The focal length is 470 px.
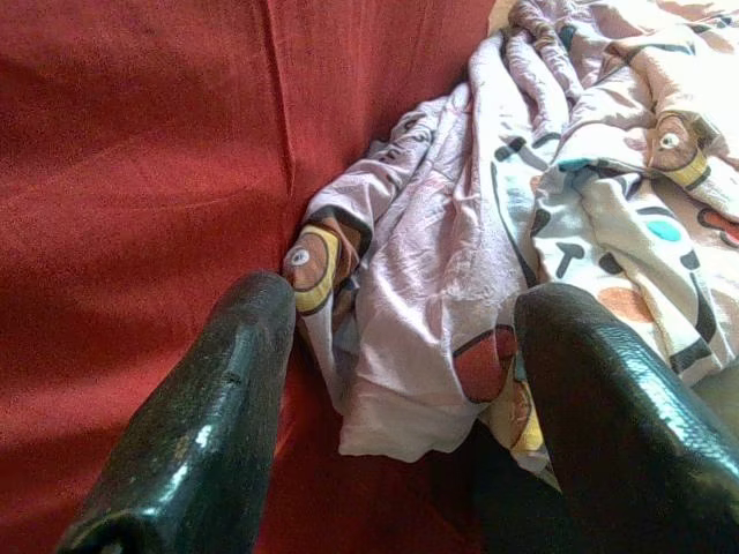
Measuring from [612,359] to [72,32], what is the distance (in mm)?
156

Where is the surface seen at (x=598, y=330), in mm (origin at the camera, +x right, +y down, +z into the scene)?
(37, 9, 74)

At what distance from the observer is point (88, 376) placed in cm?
16.6

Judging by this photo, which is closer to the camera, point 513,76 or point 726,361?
point 726,361

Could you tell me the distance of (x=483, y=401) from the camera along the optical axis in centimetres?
31.2

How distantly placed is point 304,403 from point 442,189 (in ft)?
0.623

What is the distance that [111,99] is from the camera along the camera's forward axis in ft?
0.480

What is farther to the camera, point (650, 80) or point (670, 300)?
point (650, 80)

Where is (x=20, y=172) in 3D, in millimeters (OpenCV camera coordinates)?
(-95, -28, 127)

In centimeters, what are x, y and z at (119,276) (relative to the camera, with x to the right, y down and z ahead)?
(-8.9, 0.0, 16.7)

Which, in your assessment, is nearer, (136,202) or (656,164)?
(136,202)

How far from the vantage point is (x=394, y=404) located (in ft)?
0.990

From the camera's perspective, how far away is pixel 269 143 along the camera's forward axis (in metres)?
0.235

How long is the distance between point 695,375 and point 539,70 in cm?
36.8

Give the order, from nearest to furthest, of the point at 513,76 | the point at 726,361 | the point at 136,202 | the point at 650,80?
1. the point at 136,202
2. the point at 726,361
3. the point at 650,80
4. the point at 513,76

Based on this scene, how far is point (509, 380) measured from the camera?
1.016ft

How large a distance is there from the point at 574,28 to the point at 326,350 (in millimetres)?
577

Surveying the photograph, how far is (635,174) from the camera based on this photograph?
0.344 meters

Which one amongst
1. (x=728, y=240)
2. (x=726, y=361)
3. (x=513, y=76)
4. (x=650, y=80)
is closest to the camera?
(x=726, y=361)

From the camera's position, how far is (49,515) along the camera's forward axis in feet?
0.537

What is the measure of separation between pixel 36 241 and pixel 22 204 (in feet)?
0.038

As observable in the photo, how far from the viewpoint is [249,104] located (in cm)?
21.0
